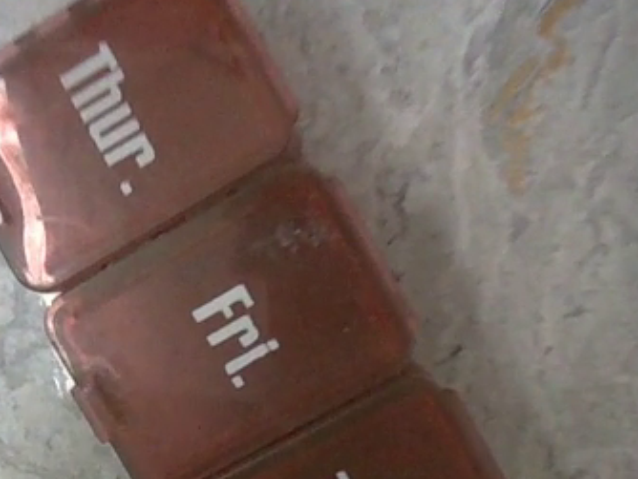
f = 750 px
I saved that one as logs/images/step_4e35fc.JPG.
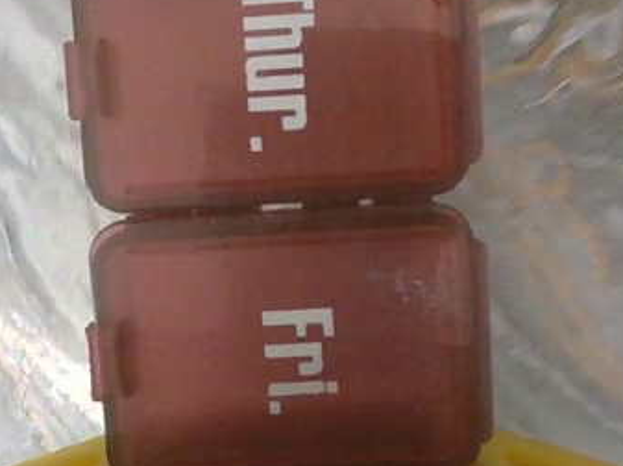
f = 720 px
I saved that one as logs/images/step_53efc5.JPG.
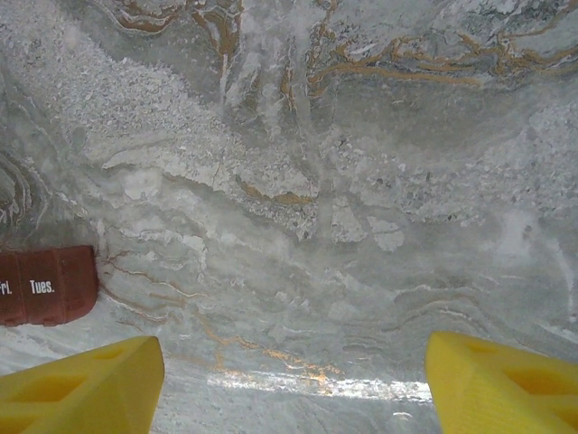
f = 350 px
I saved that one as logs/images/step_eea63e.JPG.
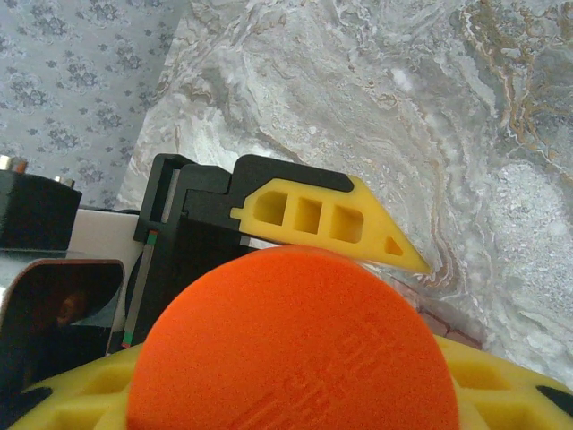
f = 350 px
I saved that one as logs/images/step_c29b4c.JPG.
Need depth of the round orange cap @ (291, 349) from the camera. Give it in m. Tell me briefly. Depth: 0.045 m.
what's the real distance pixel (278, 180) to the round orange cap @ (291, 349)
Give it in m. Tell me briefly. About 0.075 m apart.
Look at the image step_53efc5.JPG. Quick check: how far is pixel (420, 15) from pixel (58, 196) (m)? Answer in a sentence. That's roughly 0.083 m.
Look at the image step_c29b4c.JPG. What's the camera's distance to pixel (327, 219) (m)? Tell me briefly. Roughly 0.110 m.
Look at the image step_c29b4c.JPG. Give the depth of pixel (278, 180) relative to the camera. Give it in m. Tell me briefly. 0.114 m, roughly.
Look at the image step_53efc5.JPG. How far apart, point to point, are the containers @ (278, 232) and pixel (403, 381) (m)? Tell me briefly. Roughly 0.019 m in a straight line.
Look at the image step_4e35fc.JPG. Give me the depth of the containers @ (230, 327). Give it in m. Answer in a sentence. I'd estimate 0.093 m.
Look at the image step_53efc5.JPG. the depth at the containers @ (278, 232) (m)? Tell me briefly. Looks like 0.071 m.
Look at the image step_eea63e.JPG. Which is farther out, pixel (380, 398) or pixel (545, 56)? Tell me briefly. Pixel (380, 398), I'd say.
